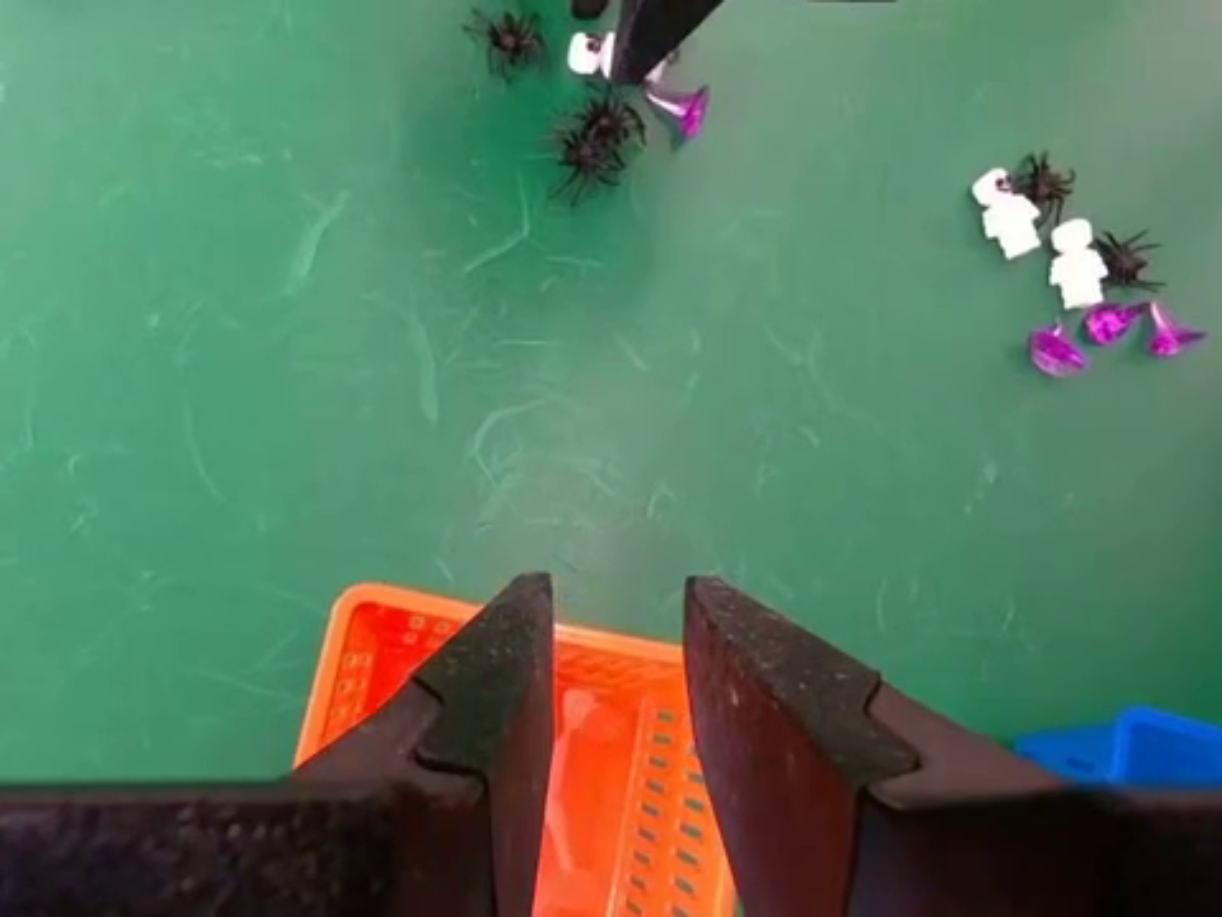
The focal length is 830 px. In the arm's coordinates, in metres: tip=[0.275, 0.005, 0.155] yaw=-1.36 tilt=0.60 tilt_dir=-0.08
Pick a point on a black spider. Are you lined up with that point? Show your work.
Black spider: at (520, 39)
Where the gripper would land if lowered straight down: (484, 638)
Error right in the image ≈ 0.009 m
Error up in the image ≈ 0.216 m
Image right, in the arm's axes = (cos(yaw), sin(yaw)) = (cos(-1.36), sin(-1.36)) = (0.209, -0.978)
Image up, in the arm's axes = (-sin(yaw), cos(yaw)) = (0.978, 0.209)
Move = error right × image right + error up × image up = 0.009 × (0.209, -0.978) + 0.216 × (0.978, 0.209) = (0.213, 0.036) m
New position = tip + move = (0.275, 0.005) + (0.213, 0.036) = (0.488, 0.041) m
Distance to move = √(0.213² + 0.036²) = 0.216 m
Lined up (within 0.02 m)? 0.216 ≥ 0.02, so no
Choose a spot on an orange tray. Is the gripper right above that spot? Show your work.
Orange tray: at (632, 857)
Where the gripper would land if lowered straight down: (484, 638)
Error right in the image ≈ 0.046 m
Error up in the image ≈ -0.066 m
Image right, in the arm's axes = (cos(yaw), sin(yaw)) = (cos(-1.36), sin(-1.36)) = (0.209, -0.978)
Image up, in the arm's axes = (-sin(yaw), cos(yaw)) = (0.978, 0.209)
Move = error right × image right + error up × image up = 0.046 × (0.209, -0.978) + (-0.066) × (0.978, 0.209) = (-0.055, -0.059) m
New position = tip + move = (0.275, 0.005) + (-0.055, -0.059) = (0.220, -0.054) m
Distance to move = √((-0.055)² + (-0.059)²) = 0.081 m
Lined up (within 0.02 m)? 0.081 ≥ 0.02, so no
